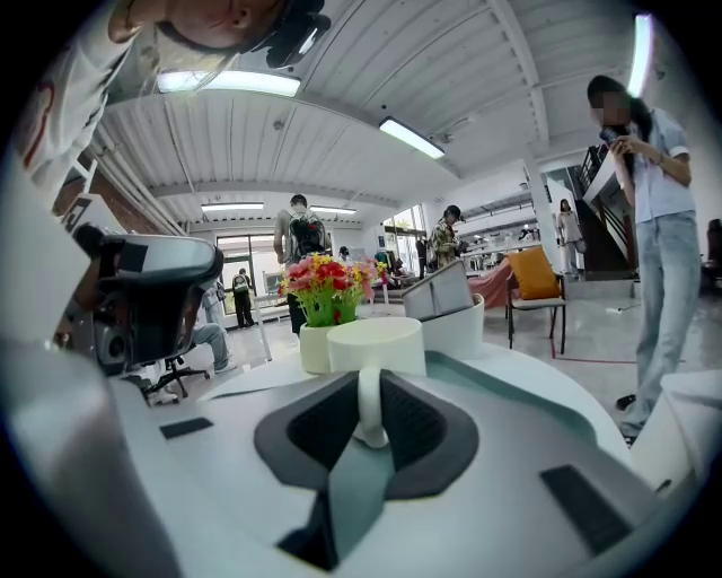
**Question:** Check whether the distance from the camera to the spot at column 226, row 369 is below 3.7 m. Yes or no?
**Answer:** yes

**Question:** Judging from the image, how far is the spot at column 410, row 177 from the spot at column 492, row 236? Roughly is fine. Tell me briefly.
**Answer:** My estimate is 2.1 m.

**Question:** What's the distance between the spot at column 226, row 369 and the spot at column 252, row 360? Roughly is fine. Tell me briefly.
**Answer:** Best guess: 0.4 m.

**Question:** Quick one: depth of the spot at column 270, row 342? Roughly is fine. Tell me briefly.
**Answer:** Its depth is about 2.8 m.

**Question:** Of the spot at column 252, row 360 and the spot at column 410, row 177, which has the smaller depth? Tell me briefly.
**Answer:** The spot at column 252, row 360, I think.

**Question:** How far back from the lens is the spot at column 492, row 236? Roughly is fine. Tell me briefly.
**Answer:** Roughly 2.7 m from the viewpoint.

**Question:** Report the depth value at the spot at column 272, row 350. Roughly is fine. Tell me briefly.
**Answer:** Depth: 2.4 m.

